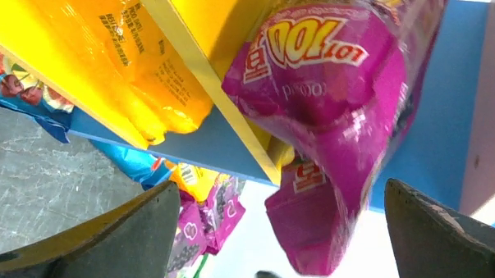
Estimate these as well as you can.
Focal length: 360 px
**Say whether the orange bag near (x=86, y=0) is left of the gripper. Reply YES or NO.**
YES

**How far away from the fingertips is the glossy purple grape-printed pouch near (x=326, y=74)?**
About 2.2 inches.

**Along the tool's pointing axis, how far past the tip is the orange bag near (x=86, y=0)?**
3.4 inches in the pointing direction.

